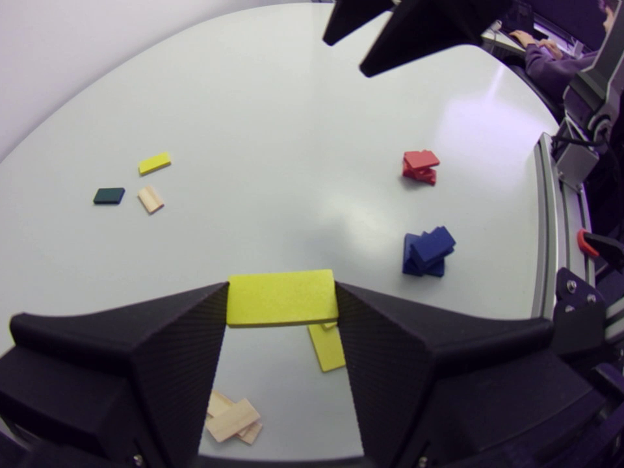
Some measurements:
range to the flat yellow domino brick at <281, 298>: 0.133 m.
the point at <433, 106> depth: 0.422 m.
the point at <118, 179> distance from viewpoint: 0.314 m.
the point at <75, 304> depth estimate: 0.224 m.
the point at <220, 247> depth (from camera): 0.273 m.
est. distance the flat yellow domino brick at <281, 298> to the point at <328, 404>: 0.130 m.
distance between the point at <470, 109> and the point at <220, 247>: 0.461 m.
